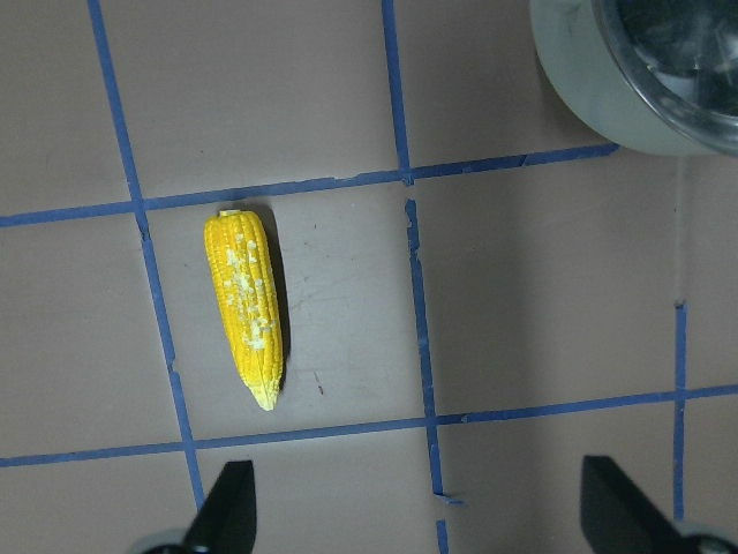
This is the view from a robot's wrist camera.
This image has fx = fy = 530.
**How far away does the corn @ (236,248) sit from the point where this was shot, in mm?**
433mm

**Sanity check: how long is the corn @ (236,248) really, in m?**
0.184m

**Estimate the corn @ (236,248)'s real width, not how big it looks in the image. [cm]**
4.7cm

